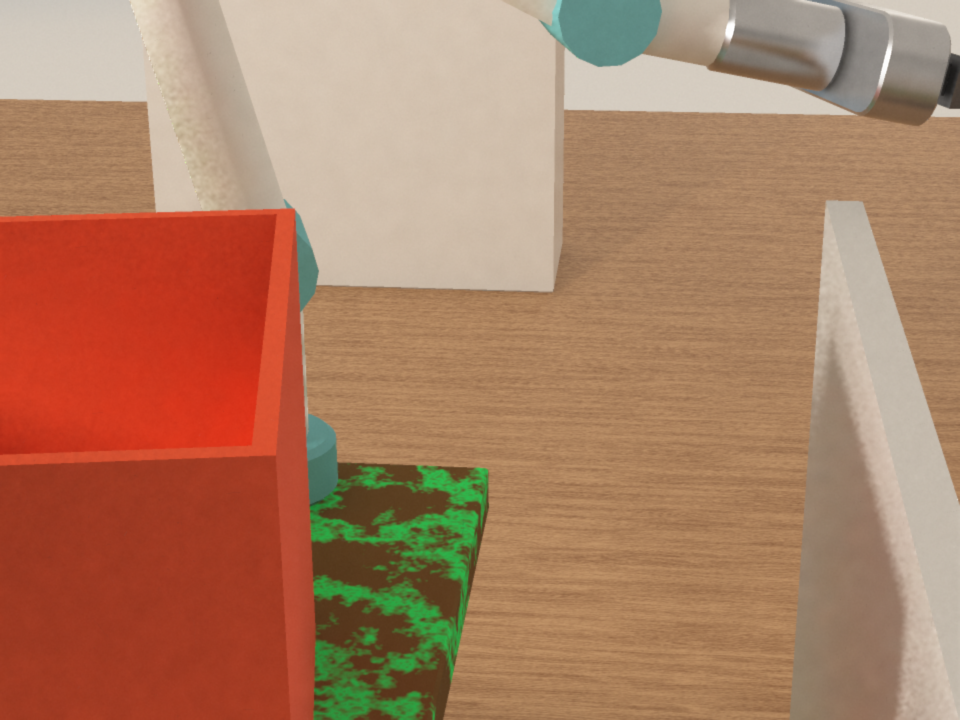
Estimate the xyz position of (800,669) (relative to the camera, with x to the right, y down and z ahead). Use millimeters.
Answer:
(189, 182, 1048)

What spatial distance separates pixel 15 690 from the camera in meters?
0.588

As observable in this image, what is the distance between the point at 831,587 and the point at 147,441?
1.128 ft

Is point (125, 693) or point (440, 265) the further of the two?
point (440, 265)

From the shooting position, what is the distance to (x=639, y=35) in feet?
3.139

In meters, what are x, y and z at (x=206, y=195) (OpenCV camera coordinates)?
(-0.145, -0.088, 0.946)

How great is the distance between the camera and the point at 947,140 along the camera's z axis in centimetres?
473.4

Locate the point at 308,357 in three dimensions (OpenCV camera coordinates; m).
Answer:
(-0.323, -0.005, 3.353)

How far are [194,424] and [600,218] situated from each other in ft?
10.973

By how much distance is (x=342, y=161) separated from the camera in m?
3.605

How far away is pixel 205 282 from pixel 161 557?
0.252 meters

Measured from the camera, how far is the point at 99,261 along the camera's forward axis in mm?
797

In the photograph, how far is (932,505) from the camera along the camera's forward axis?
25.32 inches

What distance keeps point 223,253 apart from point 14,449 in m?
0.138

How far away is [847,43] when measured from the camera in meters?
0.988

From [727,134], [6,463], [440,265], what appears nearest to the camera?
[6,463]

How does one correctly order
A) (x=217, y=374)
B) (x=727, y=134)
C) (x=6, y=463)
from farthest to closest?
(x=727, y=134), (x=217, y=374), (x=6, y=463)

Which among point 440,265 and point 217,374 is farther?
point 440,265

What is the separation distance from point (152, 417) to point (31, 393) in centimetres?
5.6

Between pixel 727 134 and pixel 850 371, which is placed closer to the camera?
pixel 850 371

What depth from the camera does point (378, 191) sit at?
3622 millimetres

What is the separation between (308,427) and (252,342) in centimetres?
21.2

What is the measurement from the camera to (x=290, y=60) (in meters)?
3.537
